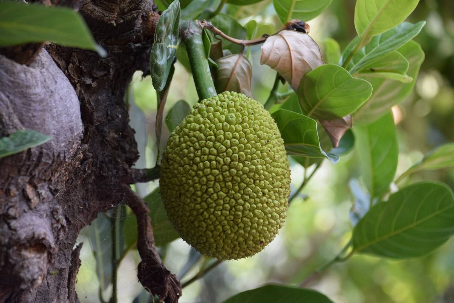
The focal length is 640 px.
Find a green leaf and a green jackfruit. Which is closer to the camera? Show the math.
Green leaf: pixel (377, 153), depth: about 110.4 cm
Green jackfruit: pixel (226, 177), depth: about 74.9 cm
Comparison: 74.9 < 110.4
Closer to the camera: green jackfruit
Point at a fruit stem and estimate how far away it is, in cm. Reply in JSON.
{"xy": [198, 58], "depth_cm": 82.5}
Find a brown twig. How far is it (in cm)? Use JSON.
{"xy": [256, 41], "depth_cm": 86.7}
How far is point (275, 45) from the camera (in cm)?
82.5
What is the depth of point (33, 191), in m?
0.672
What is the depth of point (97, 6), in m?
0.761
